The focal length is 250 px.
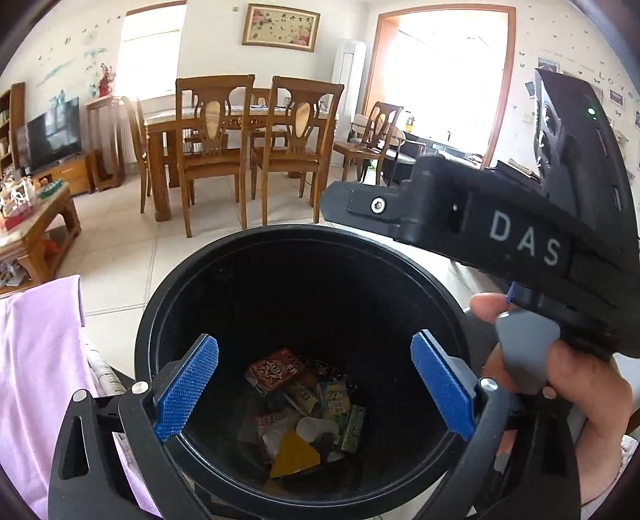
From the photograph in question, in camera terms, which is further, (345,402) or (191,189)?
(191,189)

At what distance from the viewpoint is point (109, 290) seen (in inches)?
40.91

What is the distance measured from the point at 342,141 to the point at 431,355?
2.986 meters

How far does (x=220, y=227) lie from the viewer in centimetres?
166.9

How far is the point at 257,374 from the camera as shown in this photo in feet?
1.190

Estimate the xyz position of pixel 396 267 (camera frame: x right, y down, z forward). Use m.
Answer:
(0.095, -0.001, 0.277)

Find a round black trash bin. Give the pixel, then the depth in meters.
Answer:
(168, 304), 0.180 meters

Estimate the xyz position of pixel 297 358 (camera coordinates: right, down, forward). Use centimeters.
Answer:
(-2.9, 15.4, 40.3)

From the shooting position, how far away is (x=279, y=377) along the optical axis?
0.370 metres

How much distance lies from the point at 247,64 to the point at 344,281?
345.7 cm

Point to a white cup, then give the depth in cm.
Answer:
(315, 427), 30.8 cm

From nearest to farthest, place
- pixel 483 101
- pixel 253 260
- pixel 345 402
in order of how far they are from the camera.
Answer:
pixel 253 260 → pixel 345 402 → pixel 483 101

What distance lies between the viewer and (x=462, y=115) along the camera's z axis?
10.545ft

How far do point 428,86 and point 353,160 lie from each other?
224.9 centimetres

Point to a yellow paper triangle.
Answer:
(295,460)

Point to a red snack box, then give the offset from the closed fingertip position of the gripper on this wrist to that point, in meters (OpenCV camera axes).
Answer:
(274, 370), offset (-0.065, 0.132, 0.244)

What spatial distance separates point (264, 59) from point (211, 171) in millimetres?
2367

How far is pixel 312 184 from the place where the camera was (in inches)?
80.82

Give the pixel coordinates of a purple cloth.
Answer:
(36, 361)

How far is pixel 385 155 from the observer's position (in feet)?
8.105

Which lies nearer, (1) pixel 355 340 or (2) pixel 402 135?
(1) pixel 355 340

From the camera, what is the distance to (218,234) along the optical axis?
1.597m
